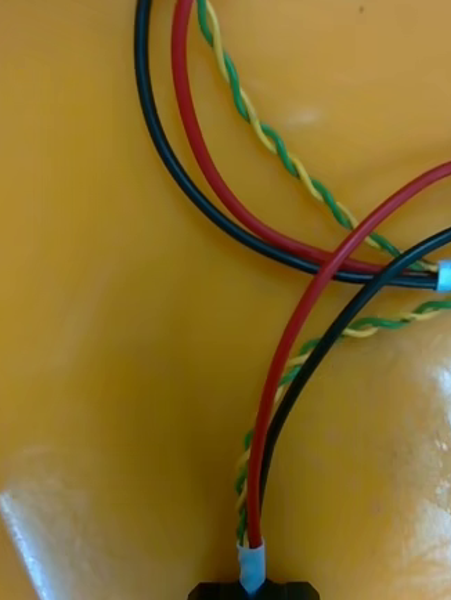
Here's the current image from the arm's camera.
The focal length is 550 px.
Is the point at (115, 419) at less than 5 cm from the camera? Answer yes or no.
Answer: No
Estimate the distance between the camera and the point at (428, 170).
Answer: 7.8 cm
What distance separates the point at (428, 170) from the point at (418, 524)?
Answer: 6.0 cm
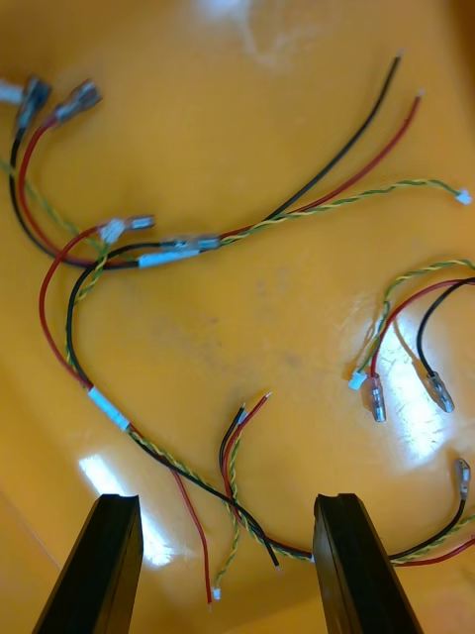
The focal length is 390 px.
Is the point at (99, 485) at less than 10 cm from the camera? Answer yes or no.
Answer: No
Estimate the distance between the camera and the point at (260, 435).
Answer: 18.1 cm
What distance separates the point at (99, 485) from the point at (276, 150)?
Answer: 17.1 cm
